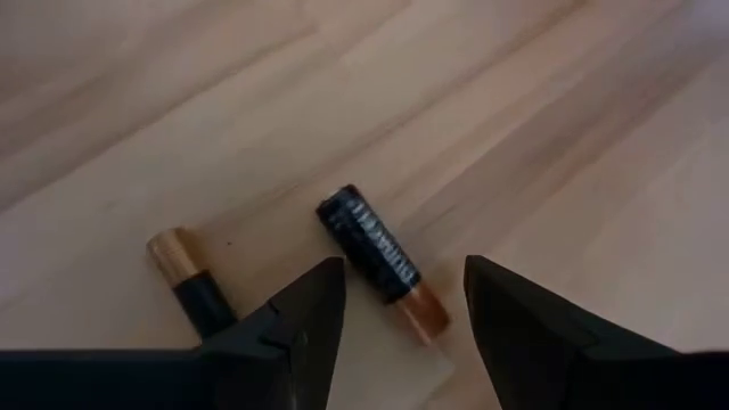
[request] Planning a pinch grasp on the small battery at (360, 234): how wide is it? Use m.
[reply] 0.013
[request] depth from camera for the small battery at (360, 234)
Use m.
[reply] 0.101
[request] Compute the real length of the small battery at (360, 234). Use m.
[reply] 0.051
